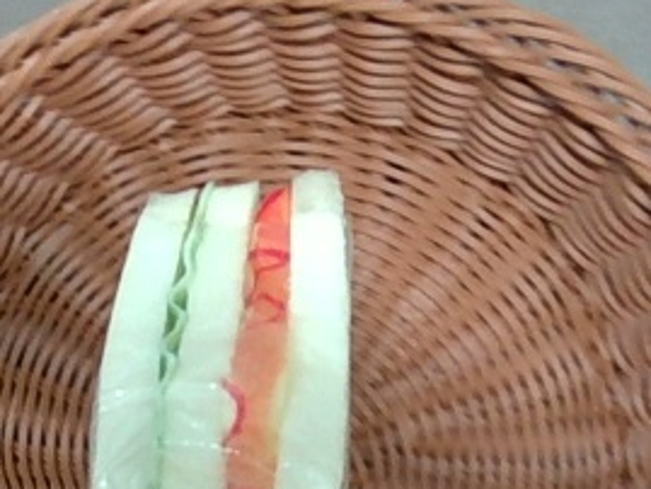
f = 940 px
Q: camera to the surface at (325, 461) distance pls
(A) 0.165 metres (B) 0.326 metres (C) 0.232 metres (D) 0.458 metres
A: (A)
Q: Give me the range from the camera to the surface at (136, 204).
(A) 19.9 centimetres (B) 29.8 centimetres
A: (B)
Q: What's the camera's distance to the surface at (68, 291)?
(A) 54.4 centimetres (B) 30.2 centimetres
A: (B)
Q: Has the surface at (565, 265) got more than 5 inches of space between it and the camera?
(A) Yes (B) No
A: (A)
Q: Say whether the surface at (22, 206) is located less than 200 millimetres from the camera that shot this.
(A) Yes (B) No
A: (B)
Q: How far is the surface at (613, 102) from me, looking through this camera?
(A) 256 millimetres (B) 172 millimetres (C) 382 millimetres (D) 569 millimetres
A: (A)
